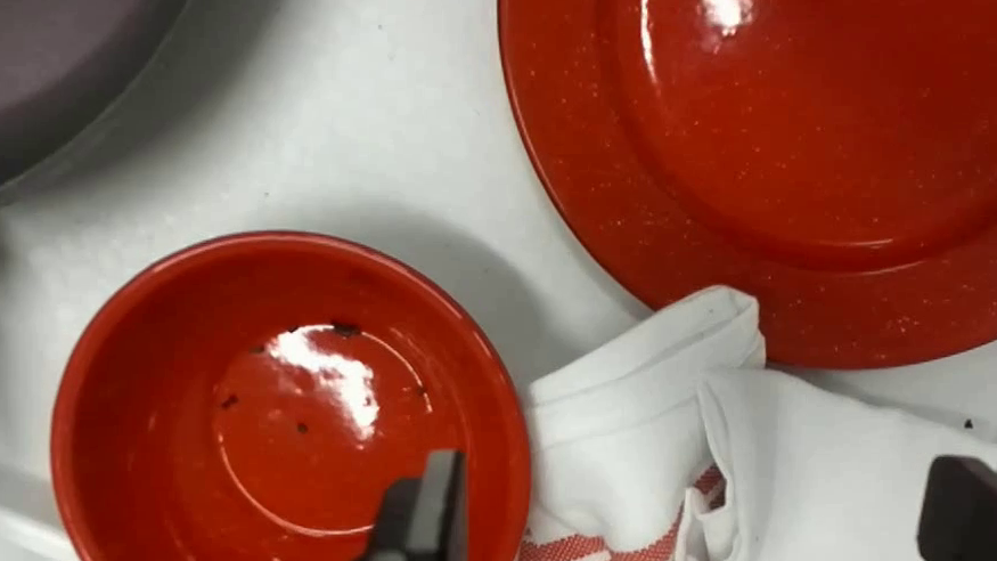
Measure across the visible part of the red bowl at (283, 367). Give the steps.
Actual size ≈ 16.3 cm
Edges: (51, 464), (515, 393)
Size in pixels = √((515 − 51)² + (464 − 393)²) = 469 px
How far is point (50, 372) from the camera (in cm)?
33.8
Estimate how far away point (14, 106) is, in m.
0.311
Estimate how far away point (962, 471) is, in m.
0.151
